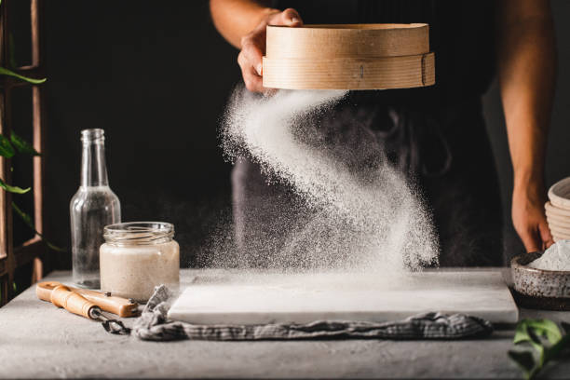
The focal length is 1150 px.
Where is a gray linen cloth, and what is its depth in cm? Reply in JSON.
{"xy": [311, 330], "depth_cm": 138.6}
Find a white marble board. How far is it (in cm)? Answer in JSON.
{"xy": [342, 298], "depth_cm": 147.6}
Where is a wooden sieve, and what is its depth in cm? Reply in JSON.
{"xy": [348, 57], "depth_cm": 133.8}
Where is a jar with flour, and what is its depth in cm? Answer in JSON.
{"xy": [139, 259], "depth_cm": 152.9}
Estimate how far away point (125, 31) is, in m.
1.814
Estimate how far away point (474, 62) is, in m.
1.804
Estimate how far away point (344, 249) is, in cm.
165.9
